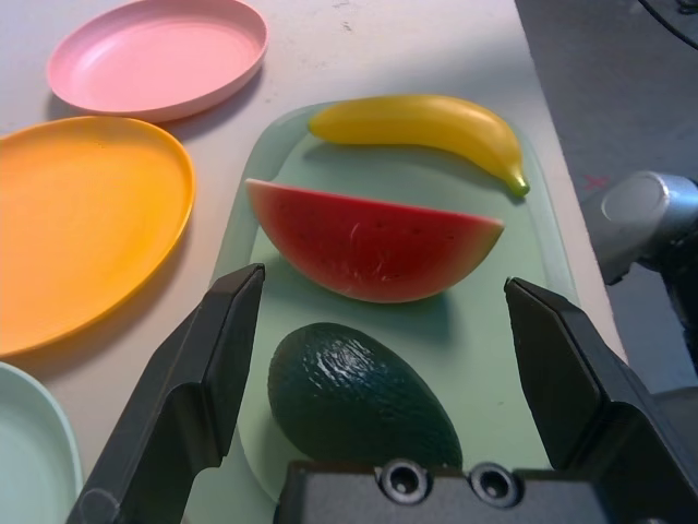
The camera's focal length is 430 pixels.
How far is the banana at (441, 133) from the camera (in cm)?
29.9
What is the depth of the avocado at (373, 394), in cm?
16.6
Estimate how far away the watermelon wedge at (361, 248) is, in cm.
21.2
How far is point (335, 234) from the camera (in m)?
0.206
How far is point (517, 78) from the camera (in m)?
0.362
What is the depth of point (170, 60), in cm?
41.5
